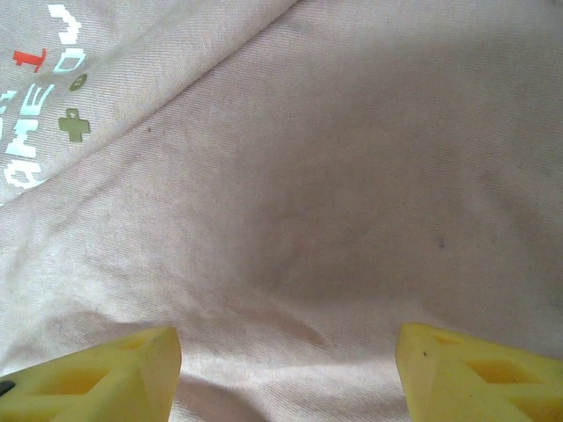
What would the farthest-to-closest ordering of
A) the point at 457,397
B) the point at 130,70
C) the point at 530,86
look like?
1. the point at 130,70
2. the point at 530,86
3. the point at 457,397

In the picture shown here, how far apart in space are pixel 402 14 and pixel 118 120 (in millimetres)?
104

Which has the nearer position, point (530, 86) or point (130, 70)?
point (530, 86)

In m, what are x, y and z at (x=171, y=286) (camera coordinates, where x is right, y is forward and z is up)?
(-0.042, 0.129, -0.028)

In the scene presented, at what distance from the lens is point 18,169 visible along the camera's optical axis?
130 mm

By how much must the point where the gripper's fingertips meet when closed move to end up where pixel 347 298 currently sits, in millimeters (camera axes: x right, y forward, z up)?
(20, 21, 6)

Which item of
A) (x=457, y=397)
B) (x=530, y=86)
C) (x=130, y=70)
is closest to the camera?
(x=457, y=397)

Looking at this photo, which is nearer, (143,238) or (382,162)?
(382,162)

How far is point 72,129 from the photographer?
0.126 m

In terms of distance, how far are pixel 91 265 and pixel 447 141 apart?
0.452ft

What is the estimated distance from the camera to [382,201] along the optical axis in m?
0.109

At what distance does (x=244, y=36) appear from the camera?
0.377ft

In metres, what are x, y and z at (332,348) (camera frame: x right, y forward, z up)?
(0.017, 0.117, -0.047)

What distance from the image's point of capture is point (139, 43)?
0.123 meters

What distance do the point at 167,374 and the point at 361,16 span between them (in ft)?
0.382

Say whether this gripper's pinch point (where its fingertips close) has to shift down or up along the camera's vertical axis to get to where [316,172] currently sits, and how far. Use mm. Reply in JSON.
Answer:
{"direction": "up", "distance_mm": 48}

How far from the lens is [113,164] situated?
130mm

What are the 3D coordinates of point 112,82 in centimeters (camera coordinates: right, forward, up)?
(-6.3, 12.4, 4.7)

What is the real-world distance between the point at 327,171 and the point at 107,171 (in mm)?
84

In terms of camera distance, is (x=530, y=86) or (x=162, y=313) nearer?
(x=530, y=86)

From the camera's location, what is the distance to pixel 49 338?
0.144 m

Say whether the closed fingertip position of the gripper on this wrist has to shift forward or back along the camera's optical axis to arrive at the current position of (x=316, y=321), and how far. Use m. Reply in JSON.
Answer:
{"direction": "forward", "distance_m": 0.024}

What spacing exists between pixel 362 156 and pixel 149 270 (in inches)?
3.49

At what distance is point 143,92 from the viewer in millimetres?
124

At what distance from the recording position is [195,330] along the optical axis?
0.420ft

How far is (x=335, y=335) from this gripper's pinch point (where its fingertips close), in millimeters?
29

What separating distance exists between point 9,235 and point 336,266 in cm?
13.8
